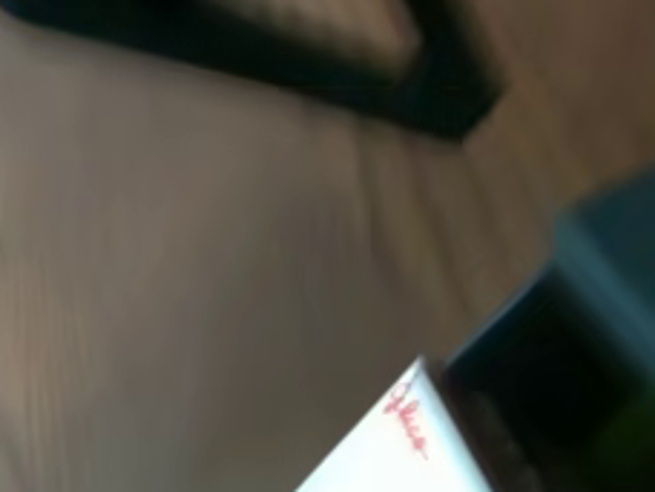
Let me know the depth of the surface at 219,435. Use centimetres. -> approximately 30.9 cm
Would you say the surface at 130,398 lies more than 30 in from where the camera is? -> no
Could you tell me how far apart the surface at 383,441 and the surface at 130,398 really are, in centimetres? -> approximately 22.3 cm
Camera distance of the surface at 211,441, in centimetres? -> approximately 31.0 cm
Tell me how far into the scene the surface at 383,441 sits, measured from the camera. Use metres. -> approximately 0.145 m
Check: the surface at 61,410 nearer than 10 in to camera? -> no
